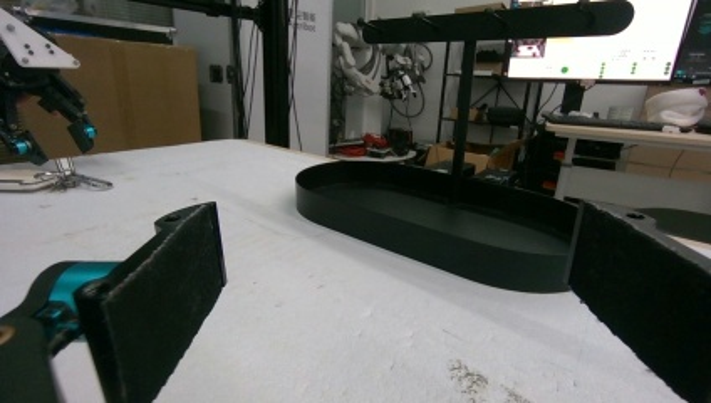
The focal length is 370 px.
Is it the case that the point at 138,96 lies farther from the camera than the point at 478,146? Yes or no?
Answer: No
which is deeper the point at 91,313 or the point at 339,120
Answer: point at 339,120
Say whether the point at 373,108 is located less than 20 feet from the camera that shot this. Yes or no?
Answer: Yes
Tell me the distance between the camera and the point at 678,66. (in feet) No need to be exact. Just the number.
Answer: 4
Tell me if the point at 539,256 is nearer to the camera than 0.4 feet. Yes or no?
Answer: No
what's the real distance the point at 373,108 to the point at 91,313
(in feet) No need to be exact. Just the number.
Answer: 11
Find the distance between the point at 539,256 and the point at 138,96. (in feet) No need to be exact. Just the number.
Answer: 7
